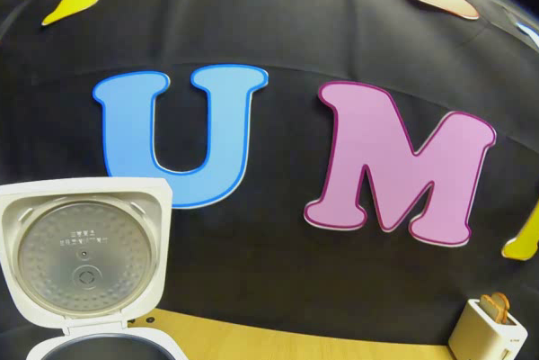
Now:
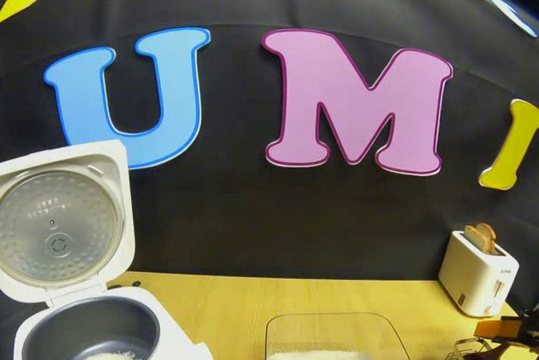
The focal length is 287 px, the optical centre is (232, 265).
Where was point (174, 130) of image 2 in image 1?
[218, 175]
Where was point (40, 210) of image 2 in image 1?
[74, 239]
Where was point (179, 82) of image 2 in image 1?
[230, 124]
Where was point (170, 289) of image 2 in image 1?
[186, 331]
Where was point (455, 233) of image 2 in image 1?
[471, 302]
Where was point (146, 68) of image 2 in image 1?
[199, 103]
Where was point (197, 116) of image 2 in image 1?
[242, 163]
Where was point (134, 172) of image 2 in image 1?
[173, 213]
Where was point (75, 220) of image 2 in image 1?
[108, 255]
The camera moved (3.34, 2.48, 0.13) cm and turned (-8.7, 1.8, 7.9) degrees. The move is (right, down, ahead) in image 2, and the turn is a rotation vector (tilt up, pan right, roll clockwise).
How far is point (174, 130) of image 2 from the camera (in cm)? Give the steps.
Same point in image 1: (218, 175)
Lens distortion: too large to triangulate
Depth by eye ≈ 45.0 cm
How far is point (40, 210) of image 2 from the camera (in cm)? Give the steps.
Same point in image 1: (74, 239)
Lens distortion: too large to triangulate
Depth by eye ≈ 32.0 cm
